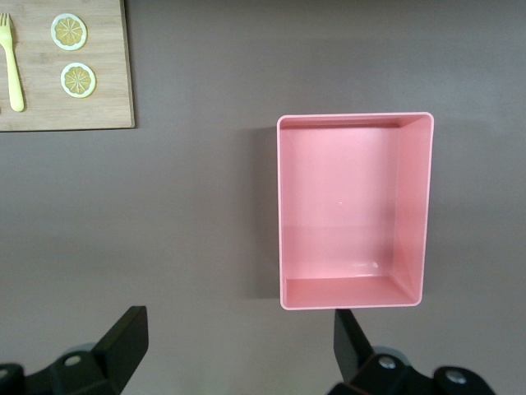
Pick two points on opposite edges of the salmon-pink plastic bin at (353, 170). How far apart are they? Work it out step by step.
Real size ≈ 25.3 cm
Edge pixels: (278, 212), (427, 209)
Size in pixels = √((427 - 278)² + (212 - 209)²) = 149 px
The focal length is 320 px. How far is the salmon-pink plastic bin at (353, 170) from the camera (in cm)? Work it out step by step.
Depth = focal length · real size / size in pixels = 320 · 25.3 / 149 = 54.3 cm
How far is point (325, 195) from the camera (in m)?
0.602
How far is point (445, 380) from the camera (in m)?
0.094
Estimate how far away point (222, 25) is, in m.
0.548
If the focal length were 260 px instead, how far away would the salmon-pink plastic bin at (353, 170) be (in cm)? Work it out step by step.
Depth = focal length · real size / size in pixels = 260 · 25.3 / 149 = 44.1 cm
